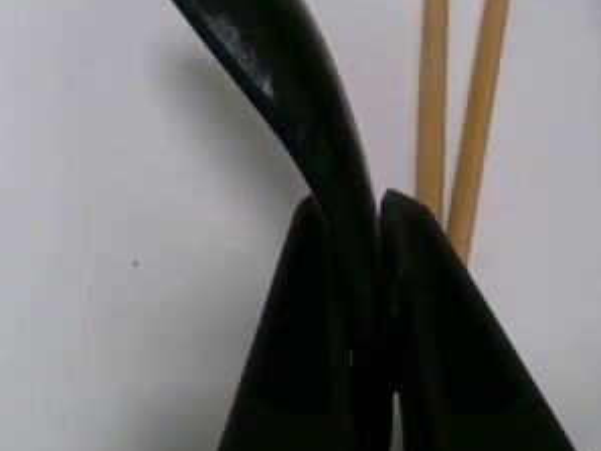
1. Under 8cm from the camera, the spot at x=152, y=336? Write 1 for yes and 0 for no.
0
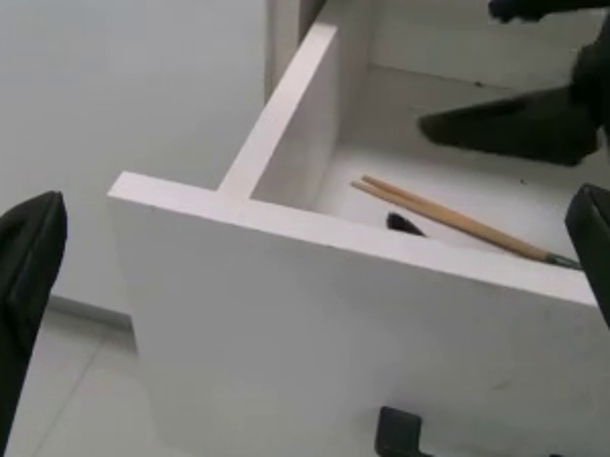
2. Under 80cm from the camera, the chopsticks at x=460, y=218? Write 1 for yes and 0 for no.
1
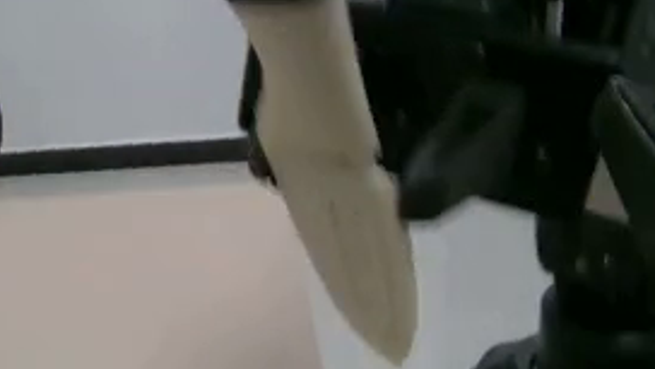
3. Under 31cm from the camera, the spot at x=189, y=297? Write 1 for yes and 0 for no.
0
